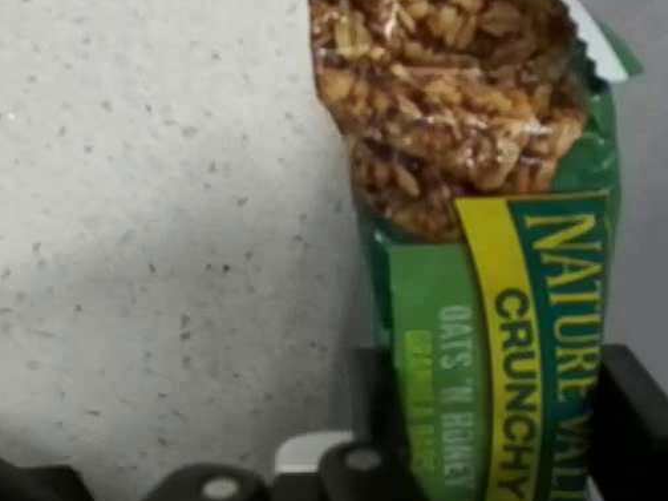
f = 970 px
Please tell me the depth of the point at (195,367) as seen from the camera.
A: 25.2 centimetres B: 51.6 centimetres
A
Is the point at (231,363) farther from the camera than the point at (429,262), or is it the other way around?
A: the point at (231,363) B: the point at (429,262)
A
Please report the distance between the lens and the point at (275,214).
A: 12.7 centimetres B: 24.3 centimetres C: 46.4 centimetres D: 88.7 centimetres
B
how far away is the point at (656,351) from the camera in this shot
A: 14.4 centimetres B: 46.2 centimetres C: 25.8 centimetres
C
The point at (205,352) — depth?
A: 11.6 centimetres B: 25.1 centimetres
B
